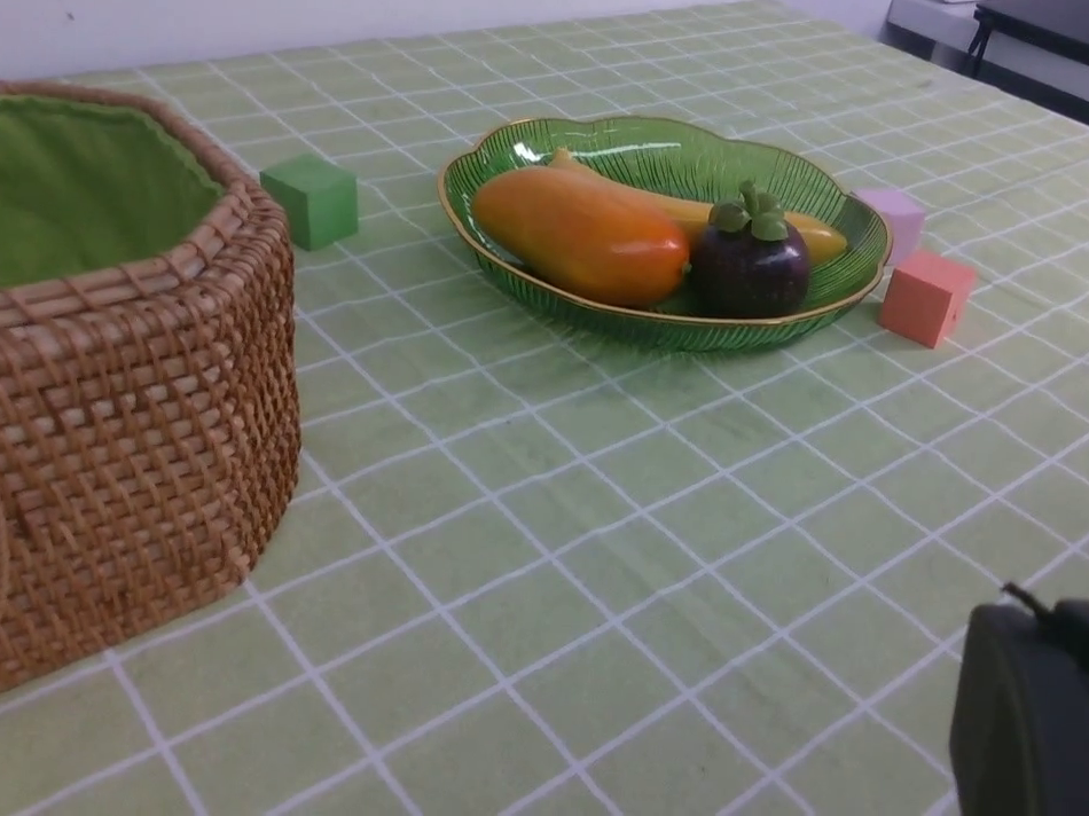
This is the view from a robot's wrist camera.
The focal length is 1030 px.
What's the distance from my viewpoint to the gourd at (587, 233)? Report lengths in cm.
It's about 53.3 centimeters away.
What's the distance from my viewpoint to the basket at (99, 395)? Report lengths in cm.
It's about 29.0 centimeters away.
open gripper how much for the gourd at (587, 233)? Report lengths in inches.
Something like 2.5 inches.
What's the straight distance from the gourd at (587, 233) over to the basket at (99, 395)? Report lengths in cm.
I'd say 28.7 centimeters.
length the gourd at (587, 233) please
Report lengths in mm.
around 126 millimeters
